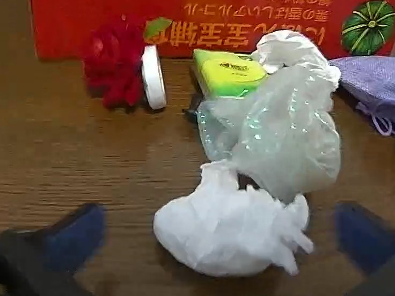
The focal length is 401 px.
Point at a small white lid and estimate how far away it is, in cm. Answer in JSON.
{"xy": [154, 76], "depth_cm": 23.4}
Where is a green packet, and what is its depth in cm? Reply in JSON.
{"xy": [229, 73], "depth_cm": 26.4}
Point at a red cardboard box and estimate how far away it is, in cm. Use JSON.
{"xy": [213, 22], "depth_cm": 30.6}
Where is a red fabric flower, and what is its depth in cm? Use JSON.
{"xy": [116, 65], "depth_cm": 23.5}
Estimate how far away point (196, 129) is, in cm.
25.1
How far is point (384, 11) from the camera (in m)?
0.333
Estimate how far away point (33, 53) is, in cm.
30.4
